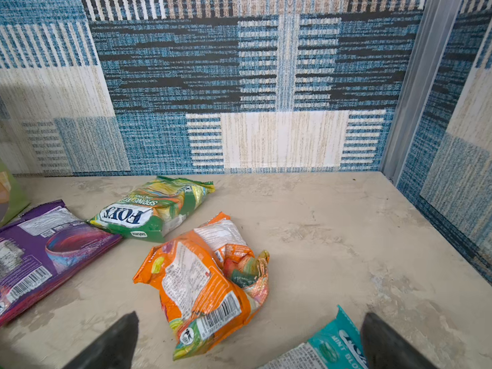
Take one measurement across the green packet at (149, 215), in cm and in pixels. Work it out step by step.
Real size: about 14.2 cm
Opposite edges: (118, 234), (205, 182)
Size in pixels = sqrt((205 - 118)^2 + (234 - 182)^2) = 101 px
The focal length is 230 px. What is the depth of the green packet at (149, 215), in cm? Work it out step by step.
Depth = focal length * real size / size in pixels = 230 * 14.2 / 101 = 32.3 cm
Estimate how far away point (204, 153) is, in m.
0.493
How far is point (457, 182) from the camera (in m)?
0.341
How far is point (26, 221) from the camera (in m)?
0.319
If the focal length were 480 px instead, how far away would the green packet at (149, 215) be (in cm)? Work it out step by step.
Depth = focal length * real size / size in pixels = 480 * 14.2 / 101 = 67.5 cm
